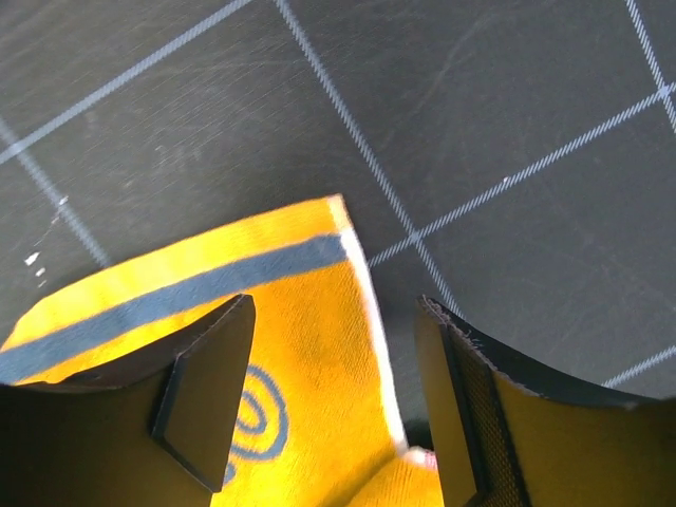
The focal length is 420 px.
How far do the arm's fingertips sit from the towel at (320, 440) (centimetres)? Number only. 6.7
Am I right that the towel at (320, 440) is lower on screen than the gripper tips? yes
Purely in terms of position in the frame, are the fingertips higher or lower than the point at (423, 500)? higher
